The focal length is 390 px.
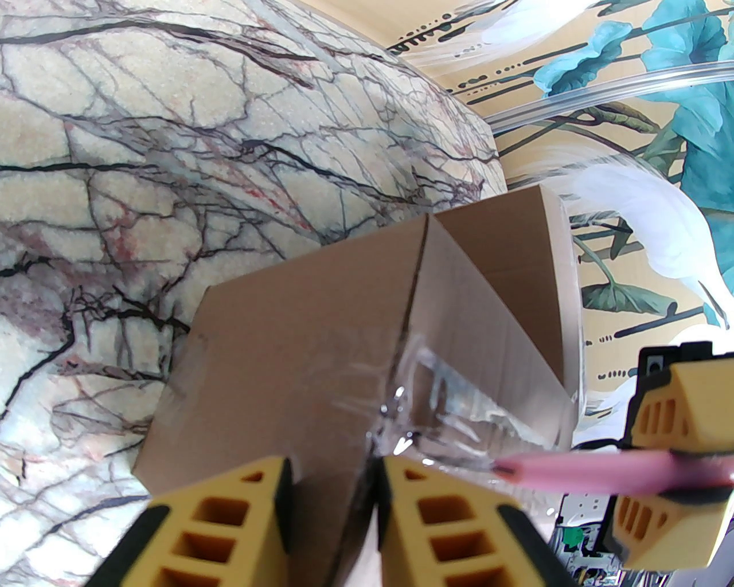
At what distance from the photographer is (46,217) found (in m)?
0.16

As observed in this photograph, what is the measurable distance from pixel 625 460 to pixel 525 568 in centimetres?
4.7

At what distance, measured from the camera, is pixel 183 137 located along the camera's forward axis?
23.4cm

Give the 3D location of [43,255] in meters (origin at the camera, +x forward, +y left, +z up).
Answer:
(0.160, 0.156, 0.014)

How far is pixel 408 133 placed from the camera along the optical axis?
462mm

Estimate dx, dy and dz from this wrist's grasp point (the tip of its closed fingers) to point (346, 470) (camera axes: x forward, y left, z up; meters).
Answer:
(-0.006, -0.008, -0.001)

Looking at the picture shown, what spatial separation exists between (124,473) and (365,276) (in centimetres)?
17.9

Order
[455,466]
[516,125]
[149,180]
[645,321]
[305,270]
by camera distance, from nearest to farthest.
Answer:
[455,466] < [305,270] < [149,180] < [645,321] < [516,125]

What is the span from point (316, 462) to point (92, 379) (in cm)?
15.0

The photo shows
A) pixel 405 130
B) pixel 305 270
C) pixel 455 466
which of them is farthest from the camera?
pixel 405 130

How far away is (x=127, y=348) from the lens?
191 mm

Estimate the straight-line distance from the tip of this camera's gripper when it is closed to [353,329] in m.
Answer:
0.04

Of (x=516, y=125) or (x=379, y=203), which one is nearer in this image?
(x=379, y=203)

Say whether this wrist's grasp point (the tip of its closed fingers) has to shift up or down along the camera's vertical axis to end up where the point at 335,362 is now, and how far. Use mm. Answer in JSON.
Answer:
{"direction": "up", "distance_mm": 23}

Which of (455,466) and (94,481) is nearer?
(455,466)

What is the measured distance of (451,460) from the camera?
4.26 inches

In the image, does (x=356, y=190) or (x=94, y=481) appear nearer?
(x=94, y=481)

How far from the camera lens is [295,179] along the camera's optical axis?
1.004ft

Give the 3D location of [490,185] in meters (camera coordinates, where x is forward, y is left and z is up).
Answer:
(0.669, -0.298, 0.183)

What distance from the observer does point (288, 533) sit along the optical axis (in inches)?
3.23

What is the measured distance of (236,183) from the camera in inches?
10.37

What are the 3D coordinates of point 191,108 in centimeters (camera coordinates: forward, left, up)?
(24.0, 10.1, 12.5)

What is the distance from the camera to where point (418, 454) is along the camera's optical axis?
0.10m

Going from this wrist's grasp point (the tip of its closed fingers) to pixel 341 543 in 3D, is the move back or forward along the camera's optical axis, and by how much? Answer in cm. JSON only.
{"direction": "back", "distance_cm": 1.8}

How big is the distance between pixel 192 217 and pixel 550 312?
28.4 cm

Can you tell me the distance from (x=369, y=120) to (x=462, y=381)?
353 millimetres

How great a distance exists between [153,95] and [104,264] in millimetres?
122
